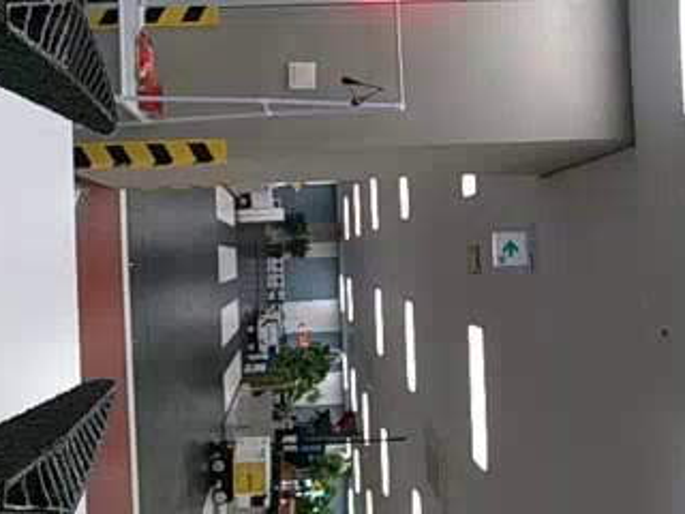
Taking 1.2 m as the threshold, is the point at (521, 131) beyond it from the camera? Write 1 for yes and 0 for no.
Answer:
1
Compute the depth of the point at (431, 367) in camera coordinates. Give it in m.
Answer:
5.7
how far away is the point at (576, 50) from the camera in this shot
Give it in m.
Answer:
2.2
